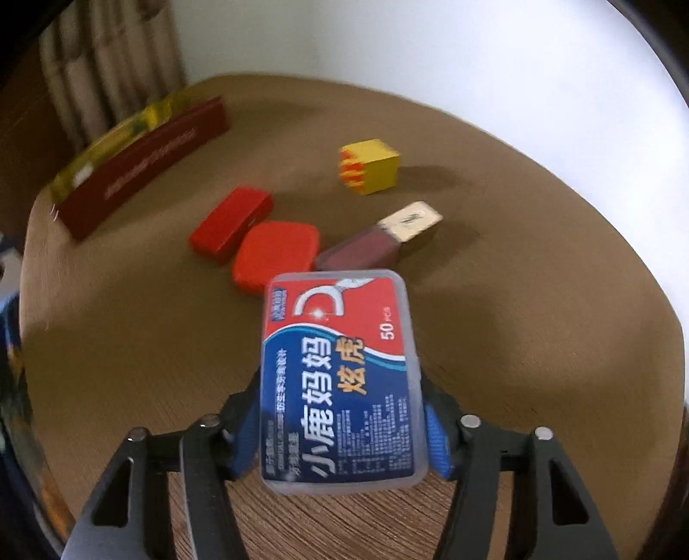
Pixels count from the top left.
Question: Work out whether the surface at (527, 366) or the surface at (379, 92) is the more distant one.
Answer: the surface at (379, 92)

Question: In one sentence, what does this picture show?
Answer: A black gripper holds a small clear-edged case with a blue and red label over a brown table, with a few small red, yellow and maroon objects and a long dark red box behind it.

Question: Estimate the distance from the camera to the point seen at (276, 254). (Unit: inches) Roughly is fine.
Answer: 6 inches

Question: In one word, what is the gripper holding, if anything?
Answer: Case

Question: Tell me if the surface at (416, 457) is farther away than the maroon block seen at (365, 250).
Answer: no

